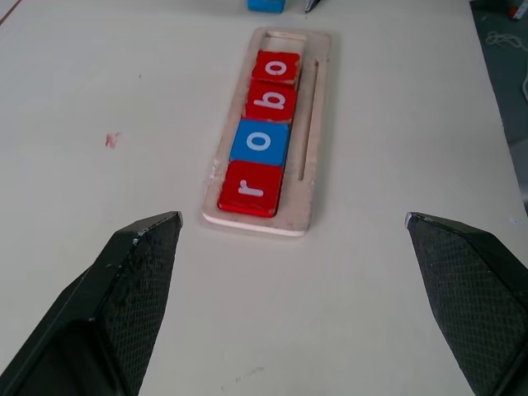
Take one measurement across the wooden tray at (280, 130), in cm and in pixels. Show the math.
Physical size ≈ 5.9 cm
Endpoints: (226, 122), (320, 136)
Size in pixels = √((320 − 226)² + (136 − 122)²) = 95 px
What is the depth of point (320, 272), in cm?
16.6
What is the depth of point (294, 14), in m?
0.265
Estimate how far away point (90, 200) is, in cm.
17.8
